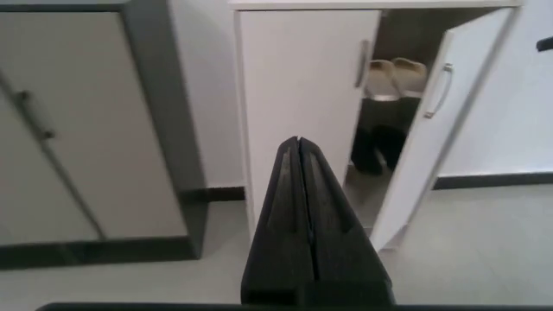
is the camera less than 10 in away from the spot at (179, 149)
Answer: No.
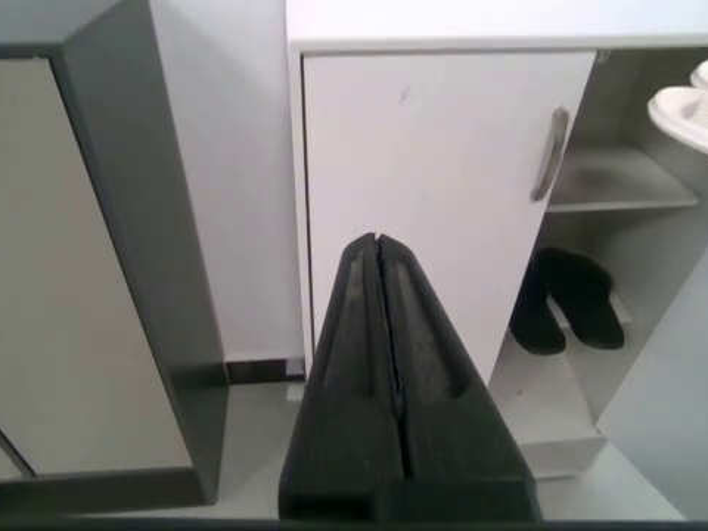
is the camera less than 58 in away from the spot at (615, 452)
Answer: Yes.
